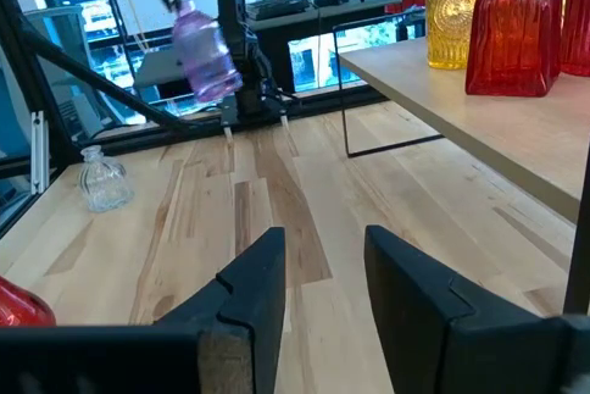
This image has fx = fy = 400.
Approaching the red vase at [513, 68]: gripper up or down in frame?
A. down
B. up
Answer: B
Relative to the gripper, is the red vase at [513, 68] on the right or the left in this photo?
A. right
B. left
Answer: A
